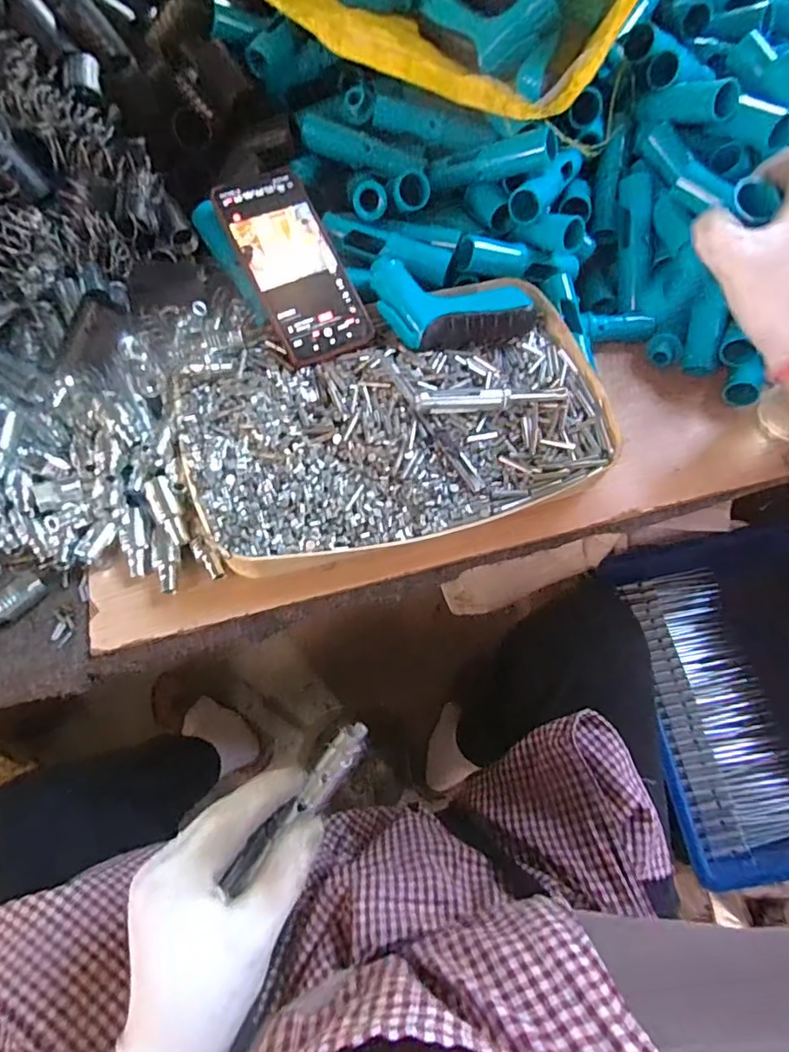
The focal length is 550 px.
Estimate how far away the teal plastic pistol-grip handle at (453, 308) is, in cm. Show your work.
Opposite edges: (370, 285), (535, 322)
Physical size: about 14.8 cm
Apparent size = sqrt((535 - 370)^2 + (322 - 285)^2) = 169 px
Depth = focal length * physical size / apparent size = 550 * 14.8 / 169 = 48.2 cm
